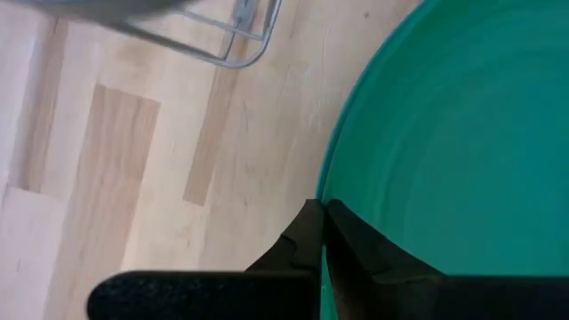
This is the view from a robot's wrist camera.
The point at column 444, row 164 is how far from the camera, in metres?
0.135 metres
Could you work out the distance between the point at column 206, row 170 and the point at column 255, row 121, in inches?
1.8 inches
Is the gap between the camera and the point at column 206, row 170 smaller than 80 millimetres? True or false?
false
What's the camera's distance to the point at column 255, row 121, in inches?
7.2 inches
